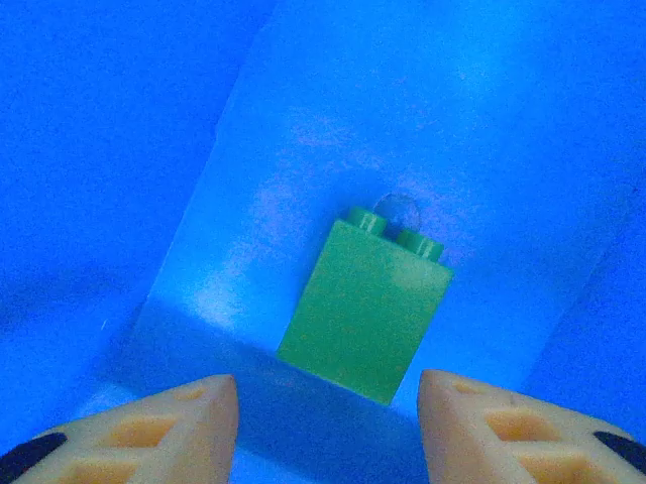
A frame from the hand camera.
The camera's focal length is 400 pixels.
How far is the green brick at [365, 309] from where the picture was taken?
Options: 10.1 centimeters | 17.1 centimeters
10.1 centimeters
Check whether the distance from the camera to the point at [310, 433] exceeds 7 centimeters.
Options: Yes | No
Yes
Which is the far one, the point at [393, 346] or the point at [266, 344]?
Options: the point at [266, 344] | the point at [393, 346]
the point at [266, 344]
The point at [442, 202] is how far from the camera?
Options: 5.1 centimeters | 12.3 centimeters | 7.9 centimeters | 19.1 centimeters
12.3 centimeters
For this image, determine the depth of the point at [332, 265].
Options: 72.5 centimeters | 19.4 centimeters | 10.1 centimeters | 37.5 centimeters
10.1 centimeters
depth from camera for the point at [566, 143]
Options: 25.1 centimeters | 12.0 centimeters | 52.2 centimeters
12.0 centimeters
